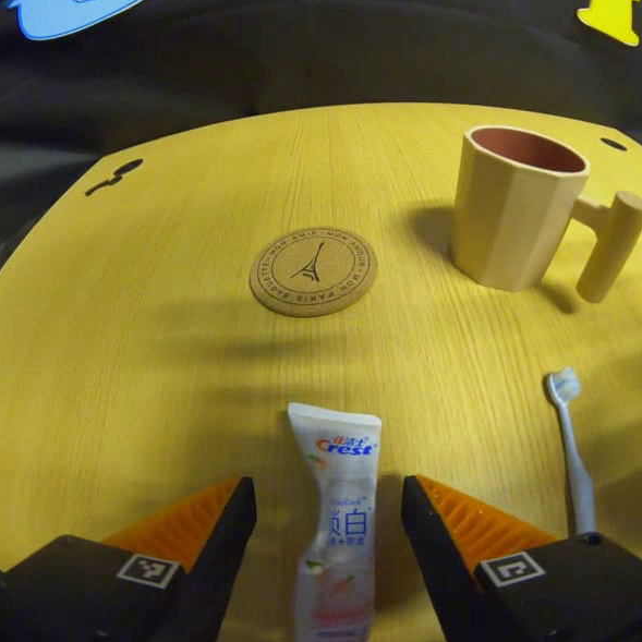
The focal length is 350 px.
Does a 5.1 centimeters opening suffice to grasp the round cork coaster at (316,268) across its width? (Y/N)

N

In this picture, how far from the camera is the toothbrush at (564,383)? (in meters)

0.150 meters

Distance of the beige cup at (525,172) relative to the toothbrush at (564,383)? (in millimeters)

121 millimeters

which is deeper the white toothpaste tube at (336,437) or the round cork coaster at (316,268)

The round cork coaster

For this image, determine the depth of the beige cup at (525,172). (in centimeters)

13.1 centimeters

